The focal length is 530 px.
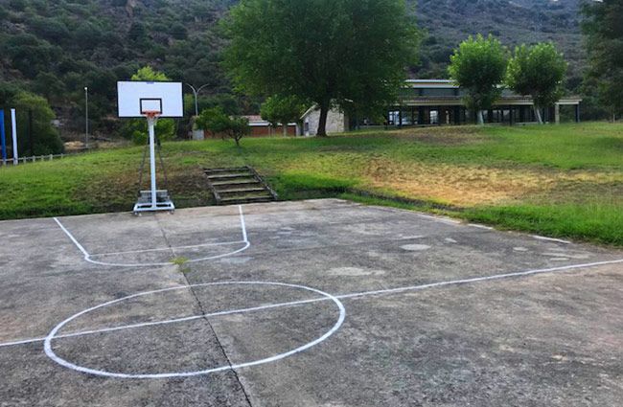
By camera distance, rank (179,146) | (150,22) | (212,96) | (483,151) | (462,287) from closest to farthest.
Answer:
(462,287)
(483,151)
(179,146)
(212,96)
(150,22)

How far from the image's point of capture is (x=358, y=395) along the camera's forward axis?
2.98 m

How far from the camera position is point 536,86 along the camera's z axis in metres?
39.6

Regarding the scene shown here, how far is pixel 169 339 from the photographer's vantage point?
12.9ft

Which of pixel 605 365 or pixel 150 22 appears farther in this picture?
pixel 150 22

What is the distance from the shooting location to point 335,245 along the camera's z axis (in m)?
7.51

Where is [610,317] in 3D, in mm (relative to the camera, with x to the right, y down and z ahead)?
(2374, 907, 4203)

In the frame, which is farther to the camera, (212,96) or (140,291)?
(212,96)

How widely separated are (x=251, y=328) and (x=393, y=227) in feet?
17.1

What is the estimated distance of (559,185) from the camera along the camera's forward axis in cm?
1258

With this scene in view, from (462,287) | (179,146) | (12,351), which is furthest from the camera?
(179,146)

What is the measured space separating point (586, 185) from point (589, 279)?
7.97 metres

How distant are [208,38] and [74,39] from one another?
747 inches

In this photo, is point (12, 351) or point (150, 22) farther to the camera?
point (150, 22)

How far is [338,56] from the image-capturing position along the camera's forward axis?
88.2ft

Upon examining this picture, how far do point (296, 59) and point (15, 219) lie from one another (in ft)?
54.9

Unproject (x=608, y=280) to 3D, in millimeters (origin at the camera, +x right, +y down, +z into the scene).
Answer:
(2984, 771, 5316)

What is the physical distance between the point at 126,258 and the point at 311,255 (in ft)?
8.15

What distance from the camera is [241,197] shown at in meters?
13.6

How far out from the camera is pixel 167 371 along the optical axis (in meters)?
3.36

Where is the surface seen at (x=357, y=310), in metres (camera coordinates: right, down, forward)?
(0.39, 0.92, 4.52)

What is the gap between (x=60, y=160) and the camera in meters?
21.7

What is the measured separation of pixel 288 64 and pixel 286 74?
102 centimetres
